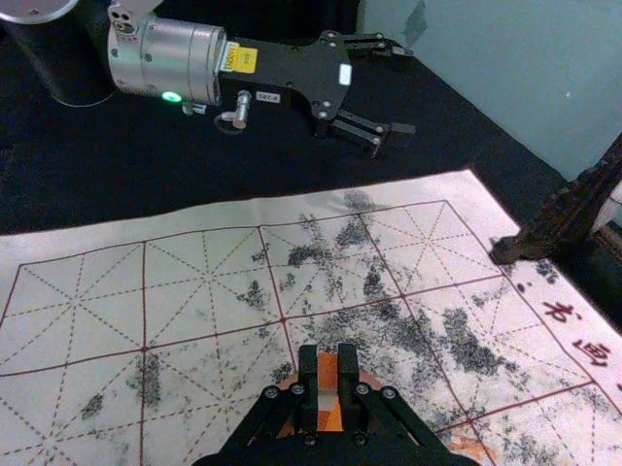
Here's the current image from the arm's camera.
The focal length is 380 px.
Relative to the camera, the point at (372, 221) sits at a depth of 0.368 m.
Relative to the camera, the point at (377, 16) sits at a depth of 0.784 m.
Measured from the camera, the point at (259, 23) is 0.823 m away.
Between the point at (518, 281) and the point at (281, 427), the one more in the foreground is the point at (281, 427).
